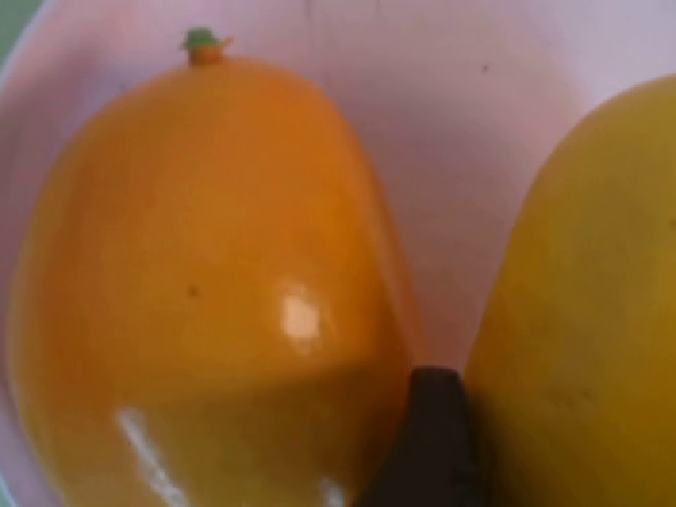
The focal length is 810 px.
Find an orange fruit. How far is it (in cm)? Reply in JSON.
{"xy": [214, 306], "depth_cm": 10.4}
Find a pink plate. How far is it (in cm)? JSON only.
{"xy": [469, 61], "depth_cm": 15.3}
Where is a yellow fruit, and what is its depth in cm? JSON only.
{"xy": [659, 265], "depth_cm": 8.7}
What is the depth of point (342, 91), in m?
0.155
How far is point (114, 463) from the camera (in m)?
0.110
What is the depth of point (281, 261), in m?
0.106
